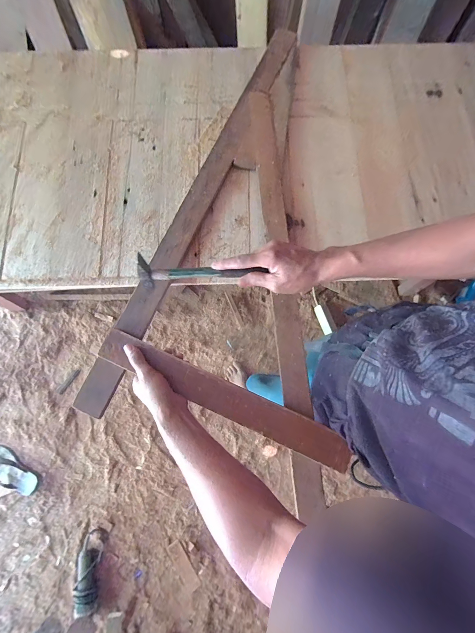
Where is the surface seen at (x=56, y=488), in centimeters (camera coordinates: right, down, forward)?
(-71.7, 68.1, 110.3)

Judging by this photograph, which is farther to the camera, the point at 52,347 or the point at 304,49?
the point at 52,347

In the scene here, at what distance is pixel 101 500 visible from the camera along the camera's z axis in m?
1.115

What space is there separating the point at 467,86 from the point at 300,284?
0.685 metres

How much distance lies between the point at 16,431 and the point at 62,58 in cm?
126.0

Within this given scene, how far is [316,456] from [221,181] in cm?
55.6

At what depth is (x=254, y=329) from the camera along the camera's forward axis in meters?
1.293

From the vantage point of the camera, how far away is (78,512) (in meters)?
1.097

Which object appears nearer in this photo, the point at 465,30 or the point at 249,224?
the point at 249,224

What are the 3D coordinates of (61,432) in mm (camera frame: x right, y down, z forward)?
(-721, 475, 1143)

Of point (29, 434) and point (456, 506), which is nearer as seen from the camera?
point (456, 506)

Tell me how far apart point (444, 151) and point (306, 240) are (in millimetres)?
368

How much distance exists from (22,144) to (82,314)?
2.554 feet

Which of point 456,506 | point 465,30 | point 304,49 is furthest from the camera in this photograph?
point 465,30

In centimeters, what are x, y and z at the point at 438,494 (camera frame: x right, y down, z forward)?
(14.1, 12.5, 19.6)

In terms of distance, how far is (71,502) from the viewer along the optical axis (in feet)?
3.622

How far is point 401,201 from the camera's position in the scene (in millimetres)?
593

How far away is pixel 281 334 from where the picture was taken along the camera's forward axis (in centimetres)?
51.9

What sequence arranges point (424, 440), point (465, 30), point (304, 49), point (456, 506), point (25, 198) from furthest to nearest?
point (465, 30), point (304, 49), point (25, 198), point (424, 440), point (456, 506)

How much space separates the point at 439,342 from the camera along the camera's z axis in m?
0.282

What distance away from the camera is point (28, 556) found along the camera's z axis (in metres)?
1.040

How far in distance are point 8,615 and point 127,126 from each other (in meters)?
1.635

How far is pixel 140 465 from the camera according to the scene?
114.9 cm
